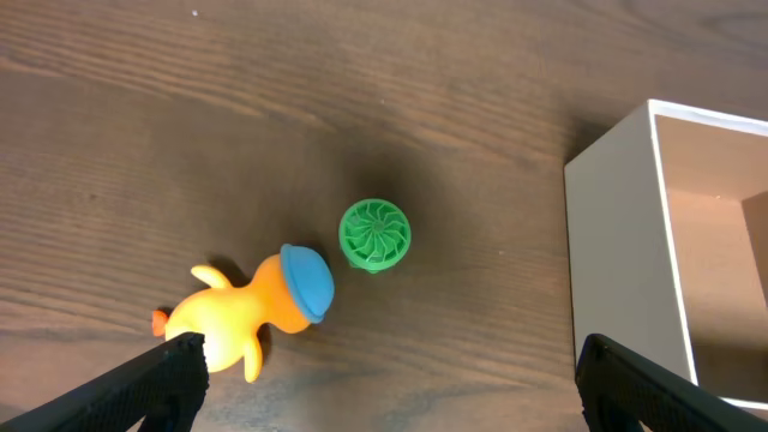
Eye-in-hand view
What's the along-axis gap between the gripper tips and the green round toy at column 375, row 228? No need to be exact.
17 cm

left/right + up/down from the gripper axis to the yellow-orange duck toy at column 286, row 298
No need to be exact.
left by 6 cm, then down by 8 cm

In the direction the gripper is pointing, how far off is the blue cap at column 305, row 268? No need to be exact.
13 cm

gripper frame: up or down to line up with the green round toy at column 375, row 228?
down

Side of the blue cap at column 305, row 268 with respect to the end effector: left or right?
left

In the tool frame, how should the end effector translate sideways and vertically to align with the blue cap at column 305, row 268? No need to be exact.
left by 5 cm, then down by 6 cm

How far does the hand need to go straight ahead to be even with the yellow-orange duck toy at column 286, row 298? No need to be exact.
13 cm

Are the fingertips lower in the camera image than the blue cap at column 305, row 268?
yes

